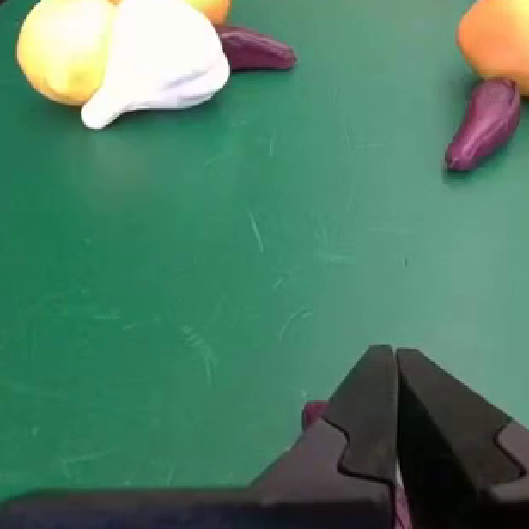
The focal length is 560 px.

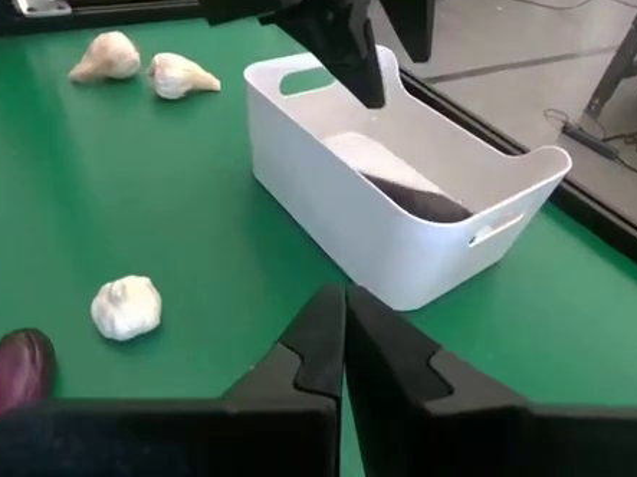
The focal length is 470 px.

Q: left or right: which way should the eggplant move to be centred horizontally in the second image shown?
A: right
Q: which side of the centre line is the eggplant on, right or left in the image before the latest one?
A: right
